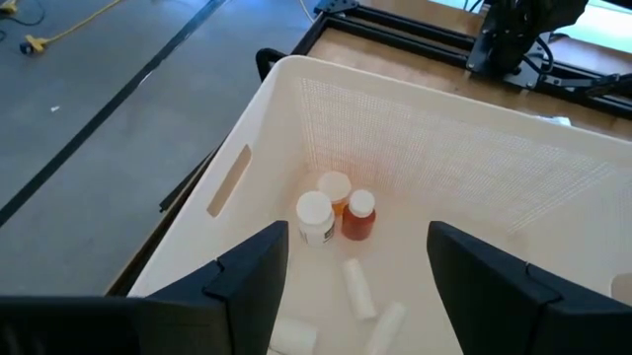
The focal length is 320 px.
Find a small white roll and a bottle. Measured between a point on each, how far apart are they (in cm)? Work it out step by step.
Small white roll: pixel (358, 291), depth ≈ 41.9 cm
Bottle: pixel (358, 215), depth ≈ 38.5 cm
Gap across the image ≈ 10.4 cm
Depth gap = 41.9 - 38.5 = 3.4 cm
Distance = √(gap across the image² + depth gap²) = √(10.4² + 3.4²) = 10.9 cm
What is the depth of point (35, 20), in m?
1.938
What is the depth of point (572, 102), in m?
0.578
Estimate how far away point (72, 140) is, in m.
1.530
